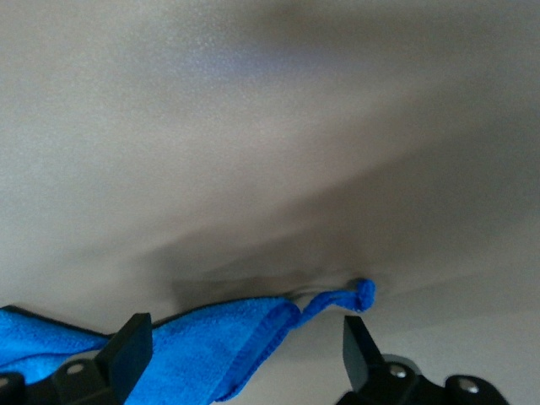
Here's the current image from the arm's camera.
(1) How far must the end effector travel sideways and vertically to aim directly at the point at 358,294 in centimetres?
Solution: Right: 4.8 cm; up: 2.2 cm
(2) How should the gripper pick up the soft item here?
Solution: Pinch a fold and lift gently.
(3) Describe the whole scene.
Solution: A blue, fuzzy-looking cloth with a dark edge lies at the lower left, with a narrow twisted end reaching to the right. Two black gripper fingers with metal screws show at the bottom edge. The rest of the view is a plain, pale surface with soft shadows.
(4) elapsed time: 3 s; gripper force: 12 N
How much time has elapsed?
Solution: 3 s
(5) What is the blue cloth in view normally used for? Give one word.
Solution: Cleaning
